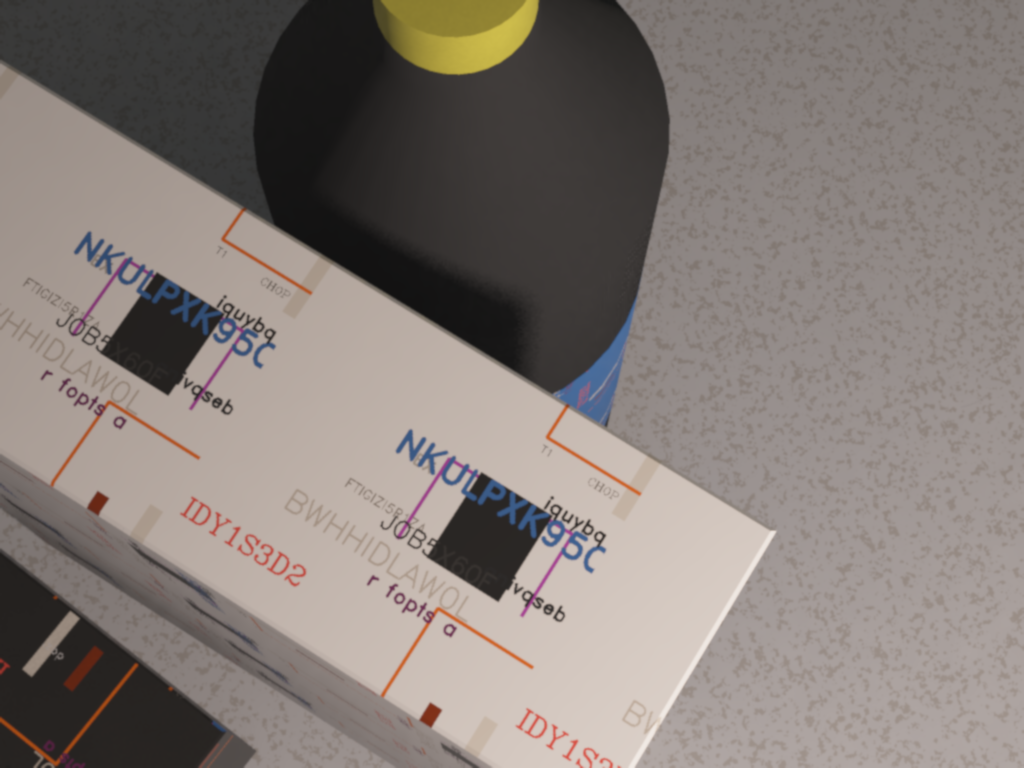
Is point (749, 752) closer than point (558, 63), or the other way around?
point (558, 63)

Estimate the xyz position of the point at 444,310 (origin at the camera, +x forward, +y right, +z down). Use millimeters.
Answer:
(414, -14, -15)

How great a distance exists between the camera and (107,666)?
558mm

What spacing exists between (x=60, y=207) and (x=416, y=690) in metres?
0.108

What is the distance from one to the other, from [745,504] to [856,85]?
0.149 metres

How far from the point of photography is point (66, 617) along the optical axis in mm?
561

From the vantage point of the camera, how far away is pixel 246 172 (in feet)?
2.204

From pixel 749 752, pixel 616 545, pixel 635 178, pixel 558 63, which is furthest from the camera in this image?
pixel 749 752

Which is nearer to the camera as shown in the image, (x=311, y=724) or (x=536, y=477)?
(x=536, y=477)

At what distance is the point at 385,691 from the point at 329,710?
0.615ft

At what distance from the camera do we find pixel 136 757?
55.2cm

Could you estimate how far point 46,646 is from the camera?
55.9cm

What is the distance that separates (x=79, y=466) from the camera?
0.353m

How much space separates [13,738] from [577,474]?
0.857 ft

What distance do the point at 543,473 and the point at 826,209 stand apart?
0.340 m

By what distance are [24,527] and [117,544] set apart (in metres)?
0.254

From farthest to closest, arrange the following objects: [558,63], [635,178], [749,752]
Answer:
[749,752] → [635,178] → [558,63]

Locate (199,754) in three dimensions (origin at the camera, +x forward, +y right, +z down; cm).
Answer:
(55.2, -8.5, 10.1)

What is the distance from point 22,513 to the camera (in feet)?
1.763

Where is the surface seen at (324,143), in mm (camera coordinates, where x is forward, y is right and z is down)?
(399, -37, -47)

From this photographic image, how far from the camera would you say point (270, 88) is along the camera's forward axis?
1.384 feet

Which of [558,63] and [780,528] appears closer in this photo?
[558,63]

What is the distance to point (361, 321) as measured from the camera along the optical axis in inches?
14.17
